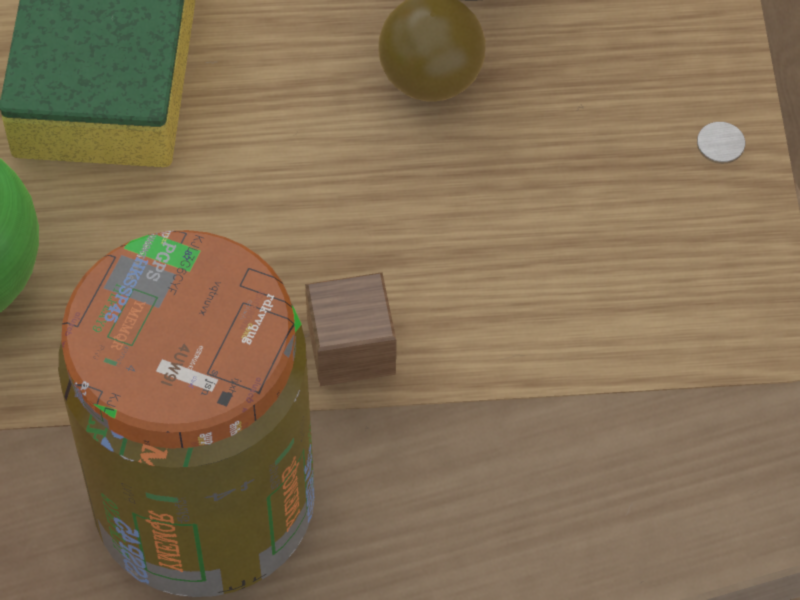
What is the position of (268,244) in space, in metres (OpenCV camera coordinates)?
(-0.051, -0.022, 0.917)

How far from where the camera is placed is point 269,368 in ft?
2.435

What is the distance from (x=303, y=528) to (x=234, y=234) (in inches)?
5.33

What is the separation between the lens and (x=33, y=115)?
2.979 feet

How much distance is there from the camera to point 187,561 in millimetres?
809

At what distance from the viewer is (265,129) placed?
0.945m

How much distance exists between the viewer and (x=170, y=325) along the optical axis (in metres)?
0.750

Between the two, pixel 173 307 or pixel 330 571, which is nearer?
pixel 173 307

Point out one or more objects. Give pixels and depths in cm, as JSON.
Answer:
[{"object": "ball", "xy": [431, 48], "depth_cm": 91.8}, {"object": "cube", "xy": [351, 329], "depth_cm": 86.4}]

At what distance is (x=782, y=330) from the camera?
2.948 feet

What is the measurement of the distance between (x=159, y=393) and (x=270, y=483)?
0.064m

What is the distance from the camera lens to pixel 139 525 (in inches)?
31.20

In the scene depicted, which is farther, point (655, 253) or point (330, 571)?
point (655, 253)

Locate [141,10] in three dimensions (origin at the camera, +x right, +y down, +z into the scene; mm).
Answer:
(-102, -114, 931)

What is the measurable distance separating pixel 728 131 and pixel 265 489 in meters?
0.271

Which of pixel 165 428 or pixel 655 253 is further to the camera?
pixel 655 253

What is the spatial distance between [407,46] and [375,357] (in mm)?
130

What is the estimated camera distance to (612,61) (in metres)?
0.962
